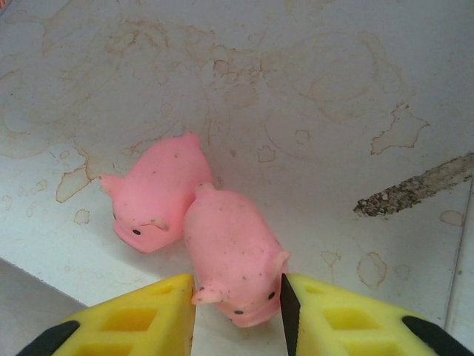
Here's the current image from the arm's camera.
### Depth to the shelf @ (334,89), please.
13.1 centimeters

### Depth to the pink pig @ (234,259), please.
9.0 centimeters

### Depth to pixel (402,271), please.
10.2 centimeters

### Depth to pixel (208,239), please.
9.4 centimeters

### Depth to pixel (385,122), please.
12.2 centimeters

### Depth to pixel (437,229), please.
10.4 centimeters

